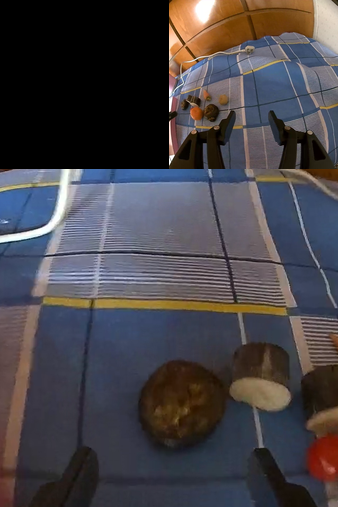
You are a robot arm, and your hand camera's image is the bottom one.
How far back from the lens is the red tomato at column 330, row 457? (Unit: cm) Roughly is fine. Reply in plain English.
Along the camera's viewing axis, the red tomato at column 330, row 457 is 15 centimetres out.

is the dark round fruit at column 180, row 410 thinner than 6 centimetres across
Yes

Report the point-to-point distance between the dark round fruit at column 180, row 410 and the red tomato at column 330, row 457. (Unit: cm) Roughly is fine. Reply in plain English.
The distance of the dark round fruit at column 180, row 410 from the red tomato at column 330, row 457 is about 8 centimetres.

